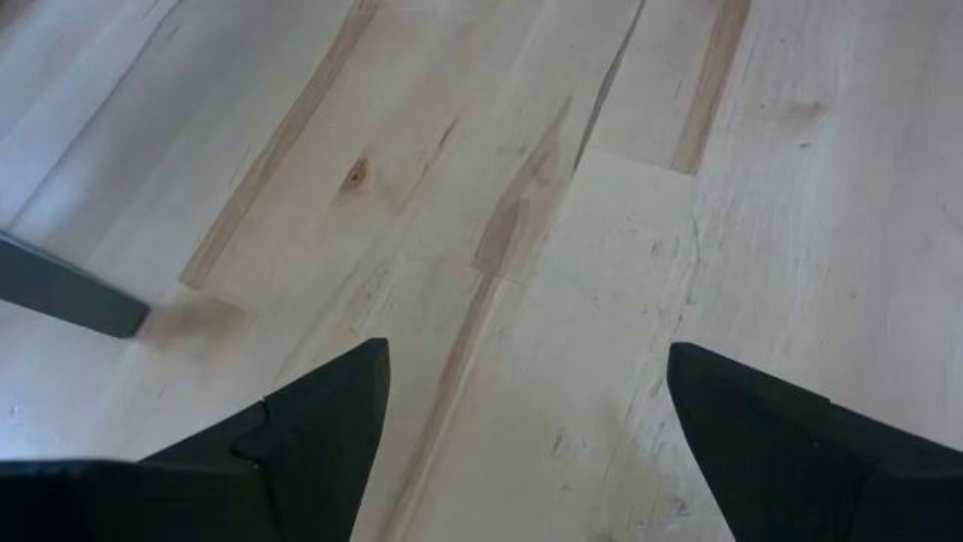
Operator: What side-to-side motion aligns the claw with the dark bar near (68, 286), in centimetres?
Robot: 14.5 cm to the left
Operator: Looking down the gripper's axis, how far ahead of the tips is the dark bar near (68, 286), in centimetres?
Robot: 4.8 cm
